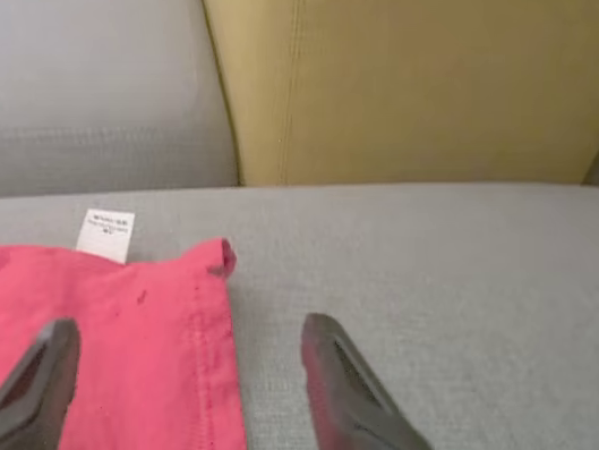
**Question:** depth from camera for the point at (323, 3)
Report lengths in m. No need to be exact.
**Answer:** 0.41 m

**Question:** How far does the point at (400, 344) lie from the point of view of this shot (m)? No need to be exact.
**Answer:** 0.26 m

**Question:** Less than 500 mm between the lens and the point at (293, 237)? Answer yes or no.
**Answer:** yes

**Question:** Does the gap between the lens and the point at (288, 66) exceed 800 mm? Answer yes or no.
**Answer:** no

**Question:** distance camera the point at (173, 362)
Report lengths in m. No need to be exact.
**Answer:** 0.22 m

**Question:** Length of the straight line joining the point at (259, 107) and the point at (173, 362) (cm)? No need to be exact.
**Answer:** 32 cm

